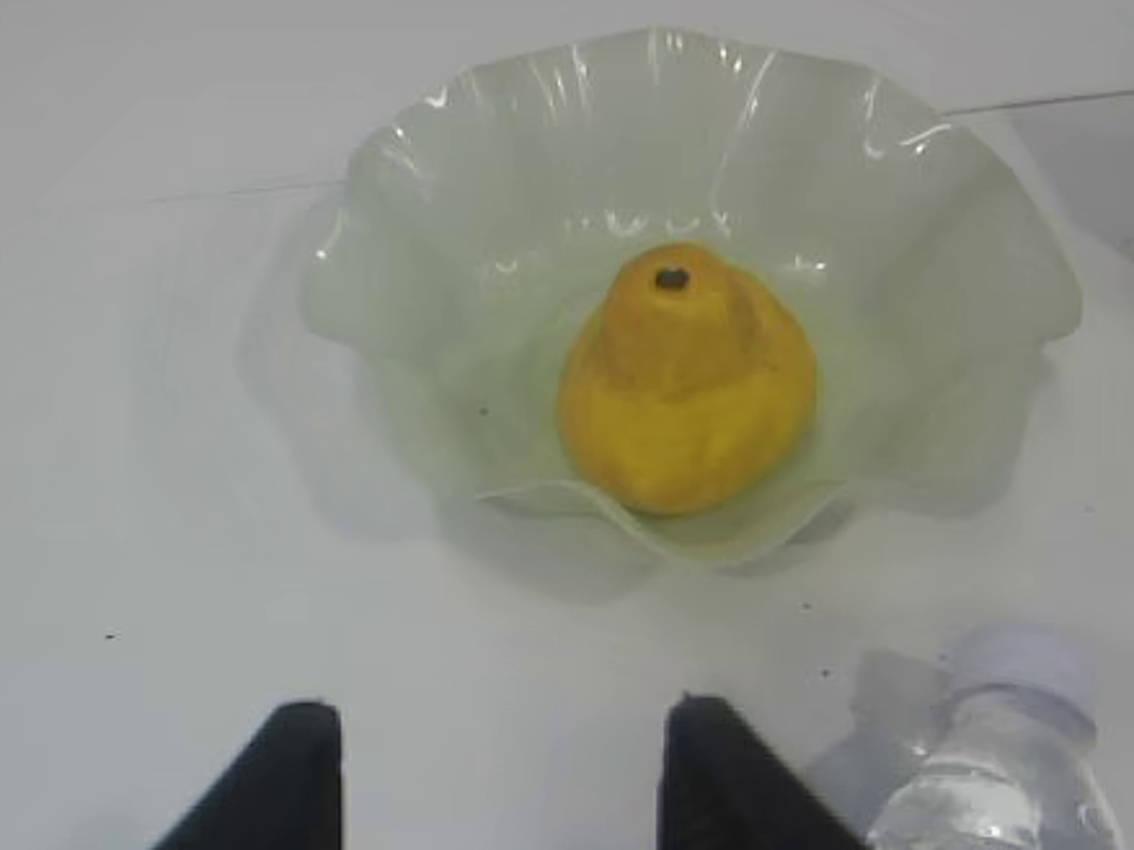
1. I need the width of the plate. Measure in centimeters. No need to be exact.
About 21cm across.
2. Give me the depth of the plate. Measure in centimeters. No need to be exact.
Its depth is about 41cm.
